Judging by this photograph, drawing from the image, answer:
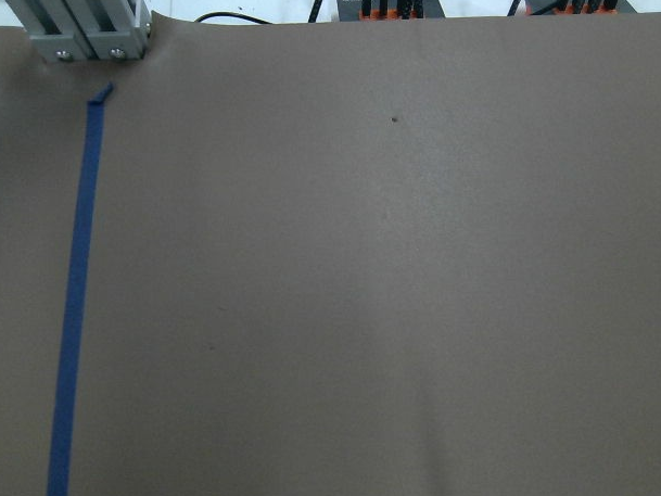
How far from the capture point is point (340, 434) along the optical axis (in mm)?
254

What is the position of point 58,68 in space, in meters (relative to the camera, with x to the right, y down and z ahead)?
(-0.176, -0.116, 0.325)

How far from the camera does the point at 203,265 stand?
0.28 m

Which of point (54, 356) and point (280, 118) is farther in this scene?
point (280, 118)

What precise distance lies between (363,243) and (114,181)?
0.15m

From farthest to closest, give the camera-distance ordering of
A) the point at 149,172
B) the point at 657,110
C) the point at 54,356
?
the point at 657,110 → the point at 149,172 → the point at 54,356

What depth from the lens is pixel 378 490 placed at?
0.25 metres

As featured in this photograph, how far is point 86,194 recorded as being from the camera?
29.5 centimetres

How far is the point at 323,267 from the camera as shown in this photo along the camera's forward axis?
11.19 inches

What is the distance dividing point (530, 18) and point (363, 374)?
0.27m

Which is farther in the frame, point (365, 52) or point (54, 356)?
point (365, 52)

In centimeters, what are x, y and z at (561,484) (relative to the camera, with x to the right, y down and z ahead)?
(11.5, 11.8, 24.8)

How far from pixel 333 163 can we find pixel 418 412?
152 mm

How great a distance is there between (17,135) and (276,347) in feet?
0.68

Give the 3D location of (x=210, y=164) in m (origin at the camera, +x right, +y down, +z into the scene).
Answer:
(-0.073, -0.051, 0.304)

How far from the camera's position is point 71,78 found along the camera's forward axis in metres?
0.32

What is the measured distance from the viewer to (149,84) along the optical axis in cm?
32.2

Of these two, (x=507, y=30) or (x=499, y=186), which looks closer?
(x=499, y=186)

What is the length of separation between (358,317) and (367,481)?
0.08m

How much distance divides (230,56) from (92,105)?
0.09 meters

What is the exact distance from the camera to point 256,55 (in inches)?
13.08

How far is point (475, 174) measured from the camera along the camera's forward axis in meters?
0.31

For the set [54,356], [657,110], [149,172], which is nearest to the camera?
[54,356]
